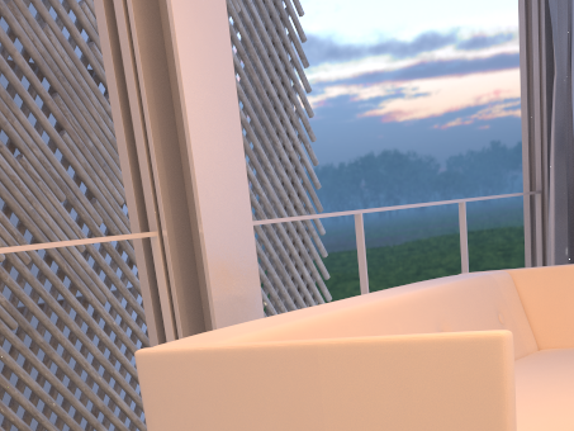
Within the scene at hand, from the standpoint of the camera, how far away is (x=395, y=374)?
3.79 ft

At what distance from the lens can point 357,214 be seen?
8.45 ft

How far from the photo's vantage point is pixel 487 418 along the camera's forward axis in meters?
1.10

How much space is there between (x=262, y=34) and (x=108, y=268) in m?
1.78

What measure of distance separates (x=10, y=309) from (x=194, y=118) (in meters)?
2.04

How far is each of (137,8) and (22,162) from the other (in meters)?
2.10

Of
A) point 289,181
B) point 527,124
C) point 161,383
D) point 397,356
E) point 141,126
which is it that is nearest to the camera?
point 397,356

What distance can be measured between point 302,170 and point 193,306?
3918 mm

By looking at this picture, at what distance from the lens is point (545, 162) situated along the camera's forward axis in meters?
3.52

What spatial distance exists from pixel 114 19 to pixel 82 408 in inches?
89.3

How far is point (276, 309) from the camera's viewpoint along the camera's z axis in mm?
5638

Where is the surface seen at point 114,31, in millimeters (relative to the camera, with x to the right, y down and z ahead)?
(-283, -275, 2011)

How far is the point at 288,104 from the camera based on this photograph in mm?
5827

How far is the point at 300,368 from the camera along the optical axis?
122 cm

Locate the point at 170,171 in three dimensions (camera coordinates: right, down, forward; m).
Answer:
(-0.20, -0.07, 1.99)

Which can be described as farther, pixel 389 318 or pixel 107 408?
pixel 107 408

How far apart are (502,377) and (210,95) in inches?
39.8

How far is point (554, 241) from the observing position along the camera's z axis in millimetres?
3387

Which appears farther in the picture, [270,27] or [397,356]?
[270,27]

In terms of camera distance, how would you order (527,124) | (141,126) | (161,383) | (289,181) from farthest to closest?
(289,181), (527,124), (141,126), (161,383)

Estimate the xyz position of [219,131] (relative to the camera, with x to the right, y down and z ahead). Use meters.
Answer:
(-0.11, -0.13, 1.99)

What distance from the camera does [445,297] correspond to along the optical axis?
1.83 metres
